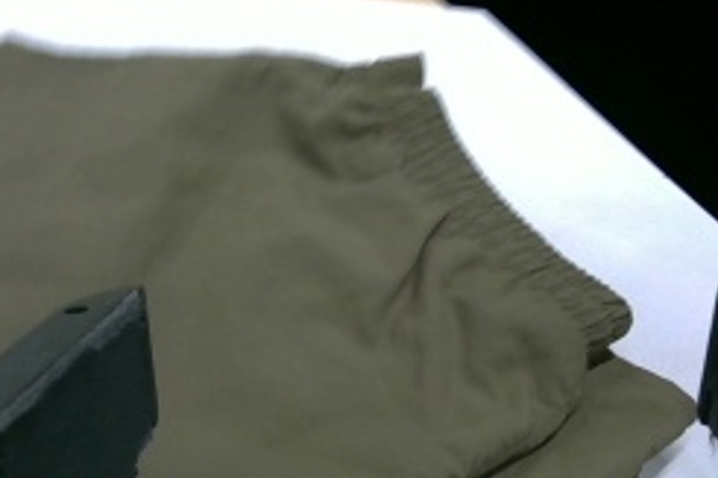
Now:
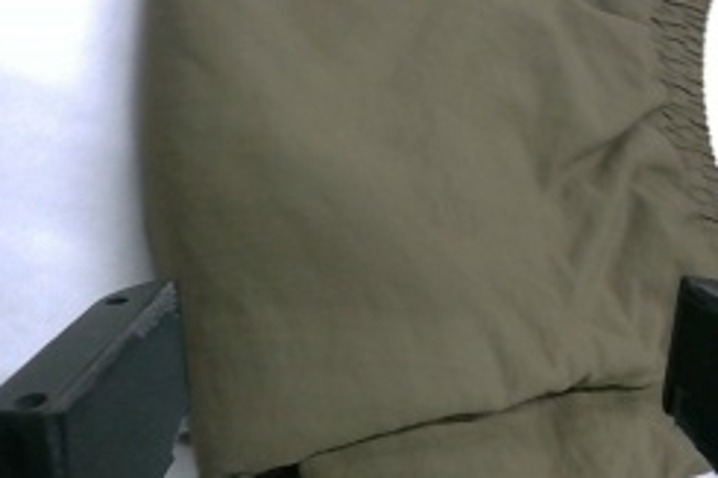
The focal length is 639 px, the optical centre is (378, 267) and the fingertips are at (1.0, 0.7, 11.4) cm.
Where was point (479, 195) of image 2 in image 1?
[309, 391]
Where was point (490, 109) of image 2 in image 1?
[292, 323]
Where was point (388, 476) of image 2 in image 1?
out of view
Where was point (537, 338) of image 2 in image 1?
out of view
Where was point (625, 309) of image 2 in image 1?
[489, 393]
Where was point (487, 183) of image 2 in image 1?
[313, 377]
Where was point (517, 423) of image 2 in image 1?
out of view
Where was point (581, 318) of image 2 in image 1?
[439, 430]
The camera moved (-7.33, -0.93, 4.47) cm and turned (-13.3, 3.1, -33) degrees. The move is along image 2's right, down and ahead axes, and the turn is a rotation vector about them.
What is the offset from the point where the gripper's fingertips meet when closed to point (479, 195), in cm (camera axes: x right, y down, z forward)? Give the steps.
Same point in image 1: (309, 391)
Lens distortion: small
With the camera's turn undone = (309, 391) rotated by (13.3, -3.1, 33) degrees = (261, 182)
Shift in x = 261 - 479 = -218 px
Pixels from centre = 261 - 378 = -117 px
Depth = (focal length × move right - pixels from centre × move ahead) / shift = (639 × (-7.33) - (-117) × 4.47) / (-218) = (-4683.87 - (-522.99)) / (-218) = -4160.88 / (-218) = 19.1 cm
Right of the camera = (x - centre x) × depth / focal length = (479 - 378) × 19.1 / 639 = 3.0 cm
Down from the camera = (y - centre y) × depth / focal length = (195 - 267) × 19.1 / 639 = -2.2 cm
From the fingertips = (right, down, depth) - fingertips = (3.0, -2.2, 19.1) - (1.0, 0.7, 11.4) = (2.0, -2.9, 7.7) cm
Would closing now pinch that exact spot? no
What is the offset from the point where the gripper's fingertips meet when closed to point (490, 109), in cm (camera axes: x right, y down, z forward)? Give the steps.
Same point in image 1: (292, 323)
Lens distortion: small
With the camera's turn undone = (292, 323) rotated by (13.3, -3.1, 33) degrees = (282, 114)
Shift in x = 282 - 490 = -208 px
Pixels from centre = 282 - 378 = -96 px
Depth = (focal length × move right - pixels from centre × move ahead) / shift = (639 × (-7.33) - (-96) × 4.47) / (-208) = (-4683.87 - (-429.12)) / (-208) = -4254.75 / (-208) = 20.5 cm
Right of the camera = (x - centre x) × depth / focal length = (490 - 378) × 20.5 / 639 = 3.6 cm
Down from the camera = (y - centre y) × depth / focal length = (109 - 267) × 20.5 / 639 = -5.1 cm
From the fingertips = (right, down, depth) - fingertips = (3.6, -5.1, 20.5) - (1.0, 0.7, 11.4) = (2.6, -5.8, 9.1) cm
Would closing now pinch that exact spot? no
